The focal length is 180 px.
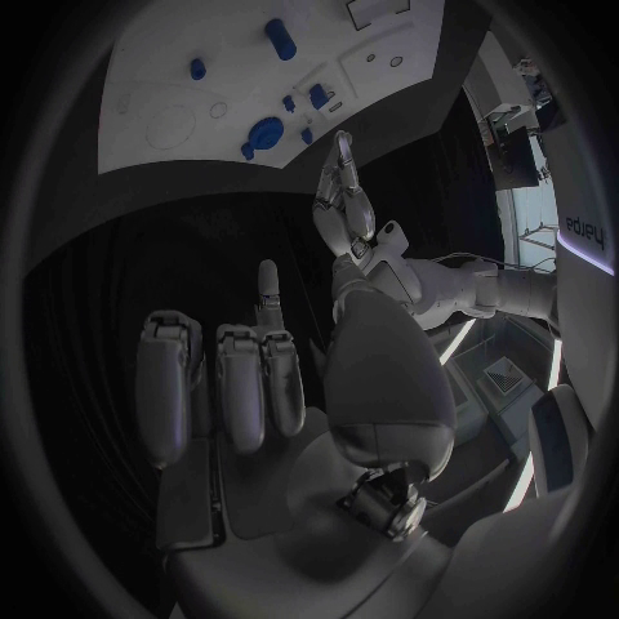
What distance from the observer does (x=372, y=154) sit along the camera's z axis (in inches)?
20.52

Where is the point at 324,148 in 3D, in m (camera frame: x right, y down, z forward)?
(0.049, -0.338, 0.382)

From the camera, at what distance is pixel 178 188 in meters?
0.239

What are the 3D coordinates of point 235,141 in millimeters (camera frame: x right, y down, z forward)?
(-113, -216, 214)

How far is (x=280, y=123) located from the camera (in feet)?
0.710

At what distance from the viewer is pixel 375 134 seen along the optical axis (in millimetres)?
379

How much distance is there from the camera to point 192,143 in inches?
6.60

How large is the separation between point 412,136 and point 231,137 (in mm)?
610

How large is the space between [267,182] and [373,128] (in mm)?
316

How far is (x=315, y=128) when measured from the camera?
0.278 metres

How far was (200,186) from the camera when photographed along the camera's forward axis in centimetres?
27.8

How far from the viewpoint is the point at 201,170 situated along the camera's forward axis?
0.238m

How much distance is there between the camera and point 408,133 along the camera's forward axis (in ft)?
1.332

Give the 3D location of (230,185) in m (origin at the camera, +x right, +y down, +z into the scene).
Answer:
(-0.177, -0.232, 0.343)
